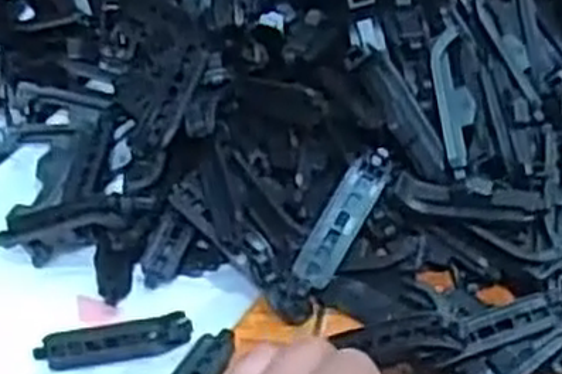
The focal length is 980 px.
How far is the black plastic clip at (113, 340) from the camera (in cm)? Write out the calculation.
Edges: (33, 357), (193, 329)
Physical size ≈ 7.8 cm
Size in pixels = √((193 − 33)² + (357 − 329)²) = 162 px
Depth = focal length × physical size ÷ size in pixels = 980 × 7.8 ÷ 162 = 47.2 cm
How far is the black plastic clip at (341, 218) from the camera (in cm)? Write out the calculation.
Edges: (383, 148), (303, 286)
Physical size ≈ 7.5 cm
Size in pixels = √((383 − 303)² + (286 − 148)²) = 160 px
Depth = focal length × physical size ÷ size in pixels = 980 × 7.5 ÷ 160 = 45.9 cm
